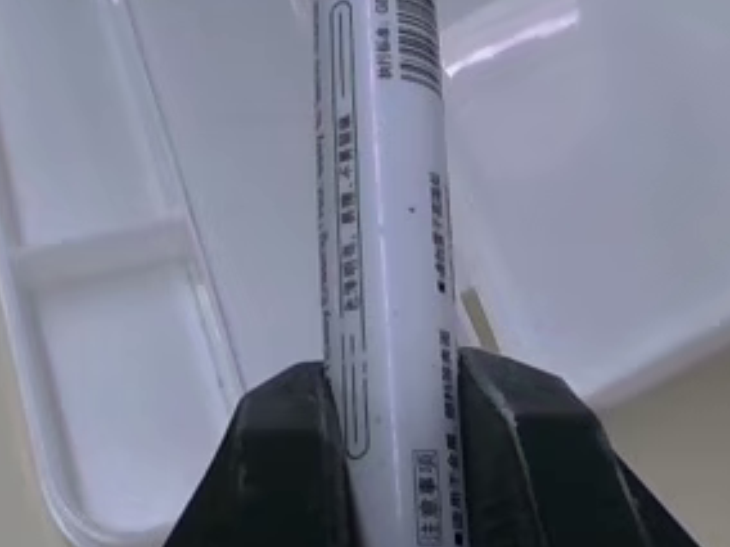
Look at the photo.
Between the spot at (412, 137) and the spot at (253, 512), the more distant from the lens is the spot at (412, 137).
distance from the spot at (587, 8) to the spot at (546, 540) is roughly 155 millimetres
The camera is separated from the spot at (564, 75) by 207 millimetres.
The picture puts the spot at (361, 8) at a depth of 106 millimetres.
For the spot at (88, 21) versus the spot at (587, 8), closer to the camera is the spot at (587, 8).
